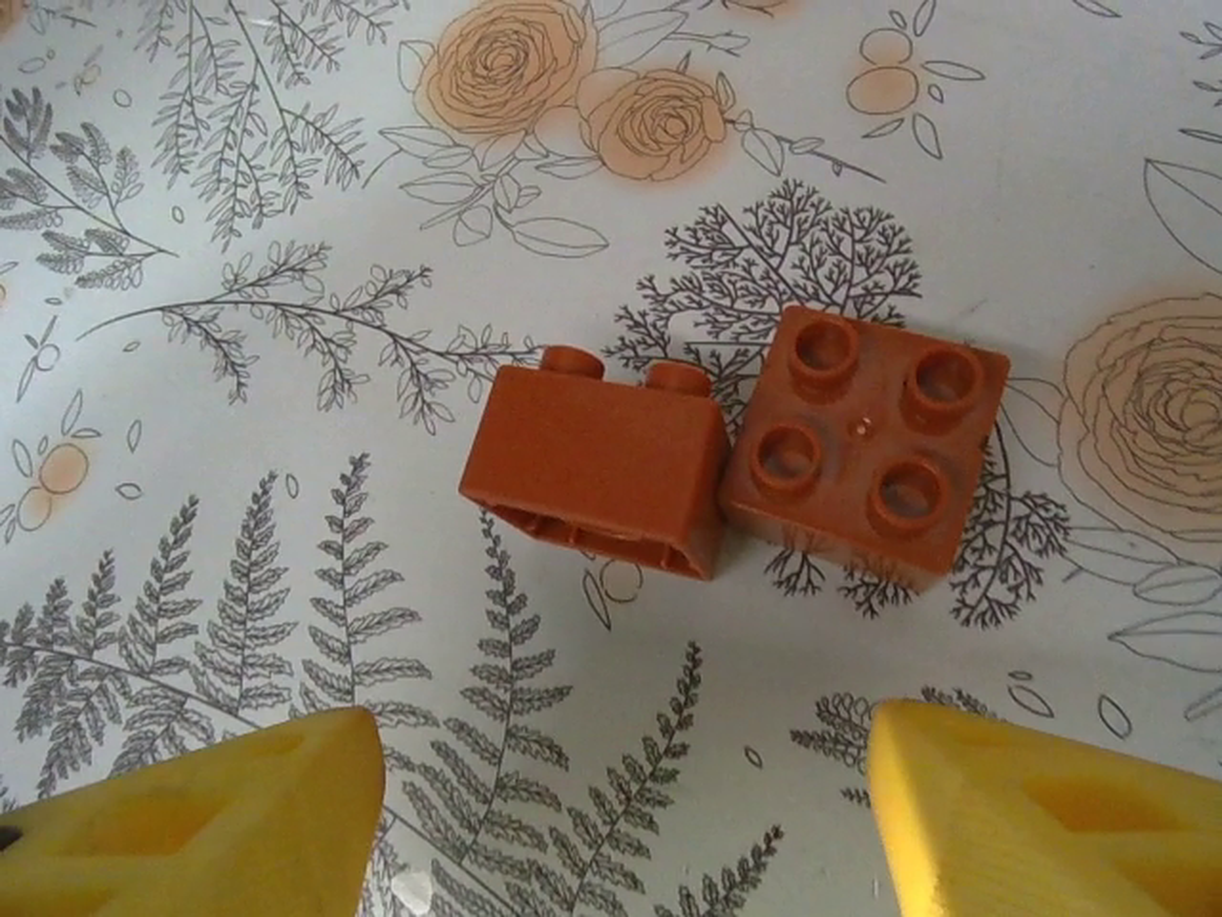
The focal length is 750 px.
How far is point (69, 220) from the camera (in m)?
0.182
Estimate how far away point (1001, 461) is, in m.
0.114
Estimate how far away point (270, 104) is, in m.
0.177
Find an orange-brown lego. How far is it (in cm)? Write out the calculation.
Position in the image: (860, 449)
Opposite edges: (749, 407), (975, 477)
Size in the image = sqrt((975 - 749)**2 + (477 - 407)**2) = 237 px
True size ~ 3.1 cm
Distance from the camera = focal length * true size / size in the image = 750 * 3.1 / 237 = 9.8 cm
